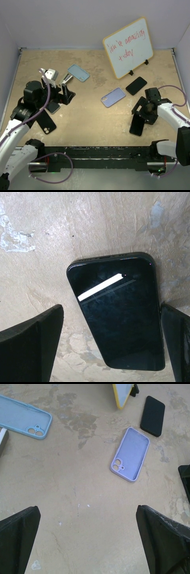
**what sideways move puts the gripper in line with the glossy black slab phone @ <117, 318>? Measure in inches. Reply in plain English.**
About 0.2 inches right, I think.

